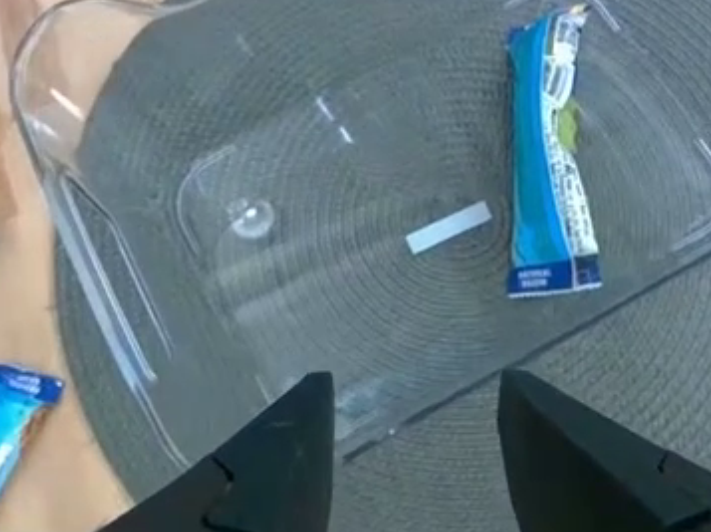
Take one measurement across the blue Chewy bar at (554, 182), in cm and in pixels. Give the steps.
Physical span ≈ 12.1 cm
Endpoints: (554, 12), (554, 293)
Apparent span = 293 - 12 = 281 px
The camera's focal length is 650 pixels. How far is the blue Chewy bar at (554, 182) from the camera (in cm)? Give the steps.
Depth = focal length × physical span / apparent span = 650 × 12.1 / 281 = 28.0 cm
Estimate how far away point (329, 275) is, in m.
0.290
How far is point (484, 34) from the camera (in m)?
0.312
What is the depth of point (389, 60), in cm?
31.2
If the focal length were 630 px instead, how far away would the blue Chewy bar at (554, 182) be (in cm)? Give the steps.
Depth = focal length × physical span / apparent span = 630 × 12.1 / 281 = 27.1 cm
